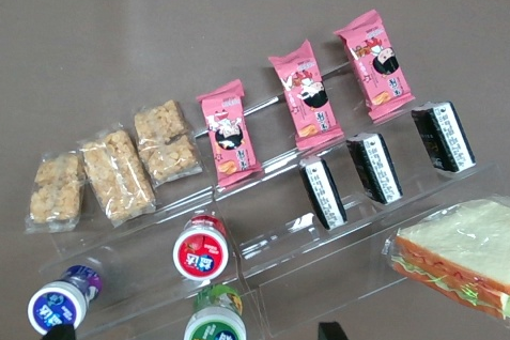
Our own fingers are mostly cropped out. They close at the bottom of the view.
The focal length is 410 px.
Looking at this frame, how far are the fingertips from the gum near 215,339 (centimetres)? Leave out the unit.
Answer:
21.8
